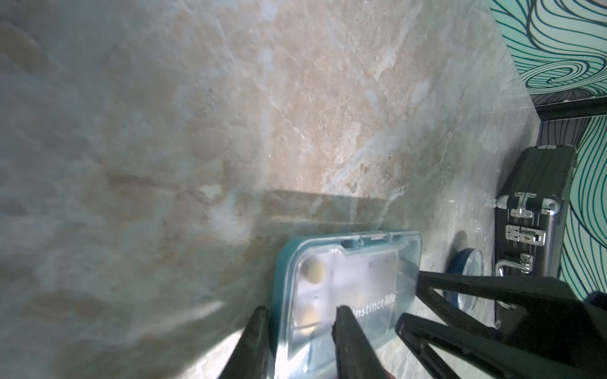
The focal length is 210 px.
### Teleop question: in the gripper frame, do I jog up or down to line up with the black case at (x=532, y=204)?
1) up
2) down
2) down

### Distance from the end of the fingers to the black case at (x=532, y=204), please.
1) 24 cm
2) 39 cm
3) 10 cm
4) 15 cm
2) 39 cm

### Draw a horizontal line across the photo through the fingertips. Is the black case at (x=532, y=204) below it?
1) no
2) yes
1) no

